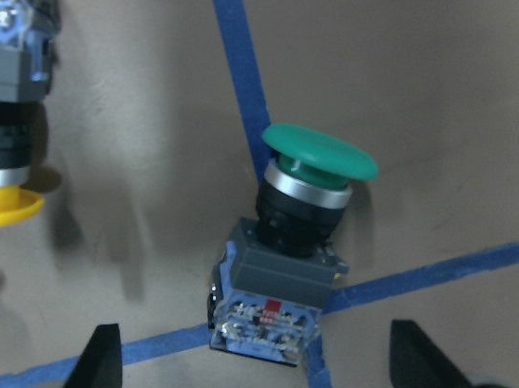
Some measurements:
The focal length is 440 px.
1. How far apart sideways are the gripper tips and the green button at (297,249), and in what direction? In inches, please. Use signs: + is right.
+0.6
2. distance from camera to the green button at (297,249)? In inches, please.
5.8
